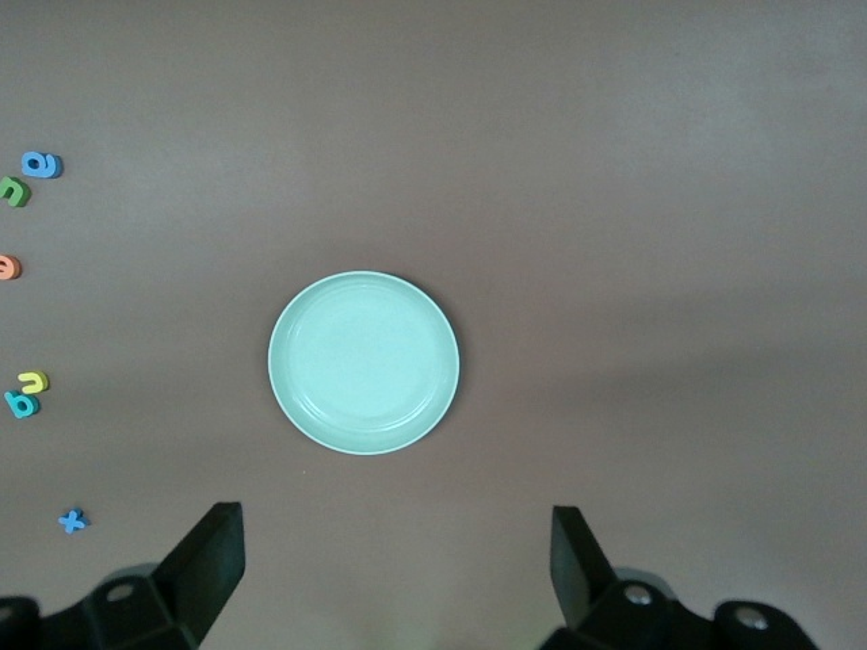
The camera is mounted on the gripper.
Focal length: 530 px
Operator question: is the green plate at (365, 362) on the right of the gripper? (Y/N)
N

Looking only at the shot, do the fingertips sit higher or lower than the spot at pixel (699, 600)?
In the shot, the fingertips appear higher than the spot at pixel (699, 600).

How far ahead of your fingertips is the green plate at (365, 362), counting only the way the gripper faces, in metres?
About 0.403 metres along the axis.

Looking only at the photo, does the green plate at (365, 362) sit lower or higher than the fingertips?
The green plate at (365, 362) is higher in the photo.

